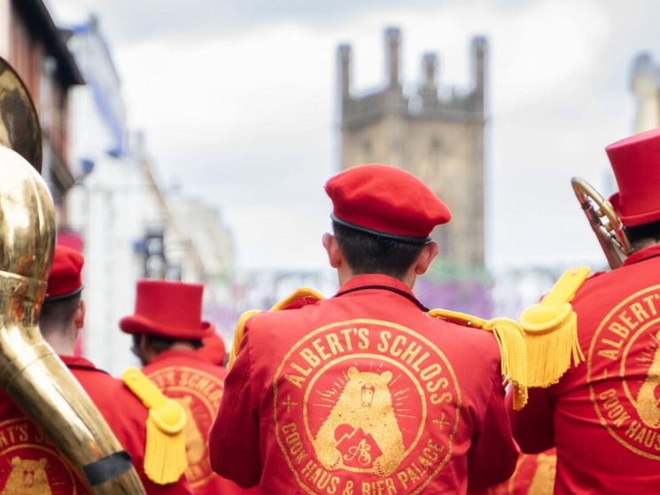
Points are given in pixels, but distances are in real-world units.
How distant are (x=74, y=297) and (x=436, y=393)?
5.29ft

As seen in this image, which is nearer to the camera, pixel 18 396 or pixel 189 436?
pixel 18 396

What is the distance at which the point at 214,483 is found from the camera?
25.5 ft

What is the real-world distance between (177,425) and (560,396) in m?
1.33

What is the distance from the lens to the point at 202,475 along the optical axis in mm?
7794

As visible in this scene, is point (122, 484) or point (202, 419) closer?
point (122, 484)

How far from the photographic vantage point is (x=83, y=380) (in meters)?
6.25

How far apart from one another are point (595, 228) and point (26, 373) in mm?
1714

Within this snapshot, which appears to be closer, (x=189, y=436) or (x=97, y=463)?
(x=97, y=463)

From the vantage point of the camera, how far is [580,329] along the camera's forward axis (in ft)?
17.8

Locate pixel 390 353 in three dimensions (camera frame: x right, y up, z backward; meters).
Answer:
(0.16, -0.28, -5.19)

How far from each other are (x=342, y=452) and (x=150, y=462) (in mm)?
1167

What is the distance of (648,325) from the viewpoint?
211 inches

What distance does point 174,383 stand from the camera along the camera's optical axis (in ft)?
26.9

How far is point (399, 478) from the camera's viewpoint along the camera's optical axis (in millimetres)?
5088

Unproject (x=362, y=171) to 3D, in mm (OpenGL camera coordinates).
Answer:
(90, 209, -5381)

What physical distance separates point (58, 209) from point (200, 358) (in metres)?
31.3

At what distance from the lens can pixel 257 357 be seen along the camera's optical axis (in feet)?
17.2

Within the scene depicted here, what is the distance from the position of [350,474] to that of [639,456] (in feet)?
2.64

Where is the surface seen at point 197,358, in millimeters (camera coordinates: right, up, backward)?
(-566, -472, -8394)

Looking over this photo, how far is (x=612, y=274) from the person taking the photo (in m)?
5.50
